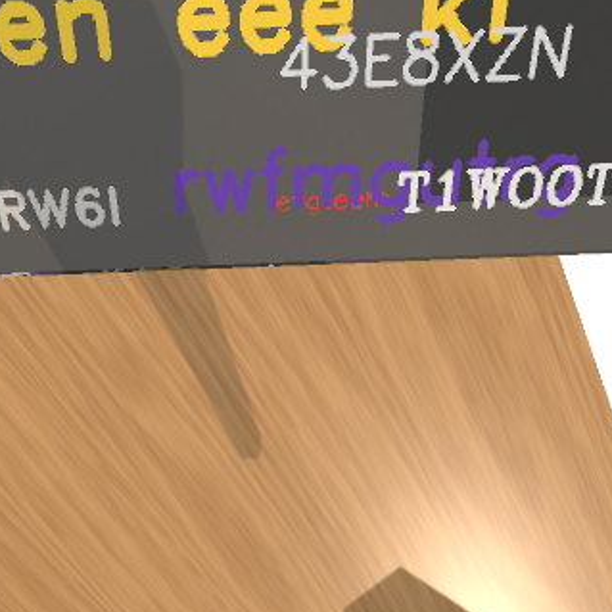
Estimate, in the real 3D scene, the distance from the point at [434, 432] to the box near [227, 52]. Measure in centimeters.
8.7 cm

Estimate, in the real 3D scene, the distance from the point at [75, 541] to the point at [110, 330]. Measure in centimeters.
5.4 cm

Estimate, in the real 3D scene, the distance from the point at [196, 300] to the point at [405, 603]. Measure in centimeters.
9.1 cm

